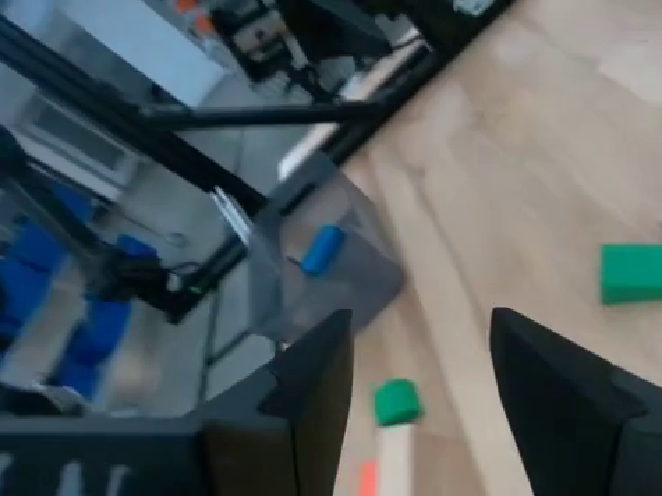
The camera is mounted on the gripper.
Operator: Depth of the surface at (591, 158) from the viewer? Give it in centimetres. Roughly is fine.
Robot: It's roughly 32 centimetres from the lens.
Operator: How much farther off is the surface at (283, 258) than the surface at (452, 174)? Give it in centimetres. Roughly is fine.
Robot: Estimated 13 centimetres.
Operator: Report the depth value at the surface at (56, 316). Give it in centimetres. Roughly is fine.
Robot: Close to 334 centimetres.
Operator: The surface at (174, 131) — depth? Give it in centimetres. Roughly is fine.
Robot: Roughly 60 centimetres.
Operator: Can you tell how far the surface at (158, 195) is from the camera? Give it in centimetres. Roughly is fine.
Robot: Close to 499 centimetres.
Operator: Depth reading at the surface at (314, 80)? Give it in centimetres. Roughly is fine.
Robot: Somewhere near 30 centimetres.
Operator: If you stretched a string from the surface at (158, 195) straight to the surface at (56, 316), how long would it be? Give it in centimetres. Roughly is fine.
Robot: About 195 centimetres apart.
